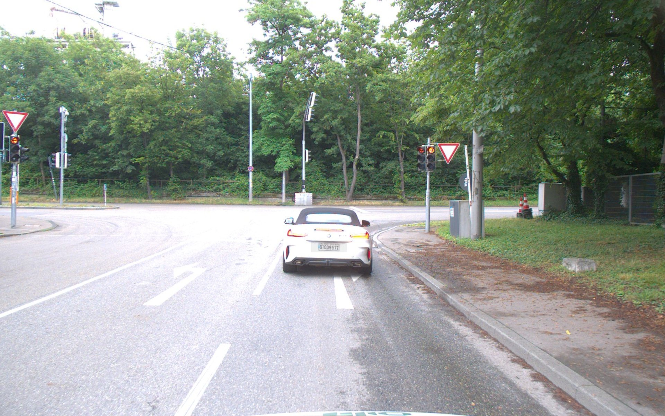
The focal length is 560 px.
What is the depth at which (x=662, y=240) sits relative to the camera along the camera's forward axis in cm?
1389

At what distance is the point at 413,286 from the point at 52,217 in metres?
24.1

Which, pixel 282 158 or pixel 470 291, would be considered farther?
pixel 282 158

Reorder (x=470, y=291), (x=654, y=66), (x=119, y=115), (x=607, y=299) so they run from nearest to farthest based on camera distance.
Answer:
1. (x=607, y=299)
2. (x=470, y=291)
3. (x=654, y=66)
4. (x=119, y=115)

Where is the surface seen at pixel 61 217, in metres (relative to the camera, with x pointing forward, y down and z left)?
(28.28, 0.64, 13.99)

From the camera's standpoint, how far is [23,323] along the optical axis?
6623mm

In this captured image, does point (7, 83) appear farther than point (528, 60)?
Yes

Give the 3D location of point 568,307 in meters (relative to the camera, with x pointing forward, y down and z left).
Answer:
(7.42, 1.30, -3.06)

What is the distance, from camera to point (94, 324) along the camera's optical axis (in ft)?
21.5

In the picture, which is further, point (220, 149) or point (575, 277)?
point (220, 149)

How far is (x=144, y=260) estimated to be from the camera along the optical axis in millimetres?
12567

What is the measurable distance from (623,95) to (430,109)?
28.6 feet

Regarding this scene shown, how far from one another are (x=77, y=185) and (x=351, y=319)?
45159 millimetres

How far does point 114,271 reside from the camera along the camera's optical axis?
10.8 m

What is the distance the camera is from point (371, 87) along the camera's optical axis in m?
42.3

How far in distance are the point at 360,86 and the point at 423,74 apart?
28.7 m

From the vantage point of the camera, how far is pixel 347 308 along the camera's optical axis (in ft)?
25.6

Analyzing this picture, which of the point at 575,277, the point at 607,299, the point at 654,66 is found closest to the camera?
the point at 607,299

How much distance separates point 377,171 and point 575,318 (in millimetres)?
41316

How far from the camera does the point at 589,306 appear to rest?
7.52m

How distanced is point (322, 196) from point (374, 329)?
4059 cm

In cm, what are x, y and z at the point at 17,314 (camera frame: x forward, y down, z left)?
(703, 132, 403)

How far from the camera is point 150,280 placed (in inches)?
391
